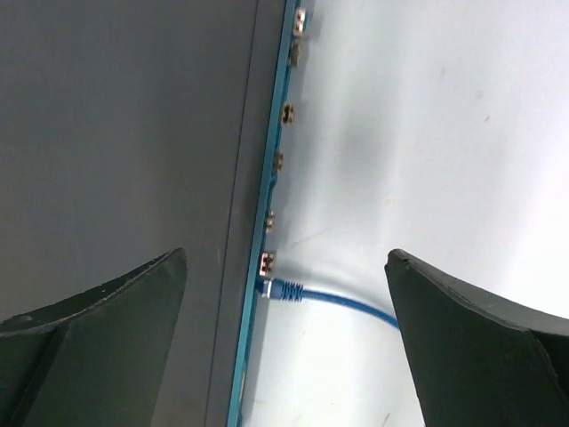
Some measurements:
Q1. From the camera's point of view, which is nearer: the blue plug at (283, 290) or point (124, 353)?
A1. point (124, 353)

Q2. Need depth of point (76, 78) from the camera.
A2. 0.209 metres

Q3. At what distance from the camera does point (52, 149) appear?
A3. 0.219 metres

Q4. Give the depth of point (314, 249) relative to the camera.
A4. 0.254 metres

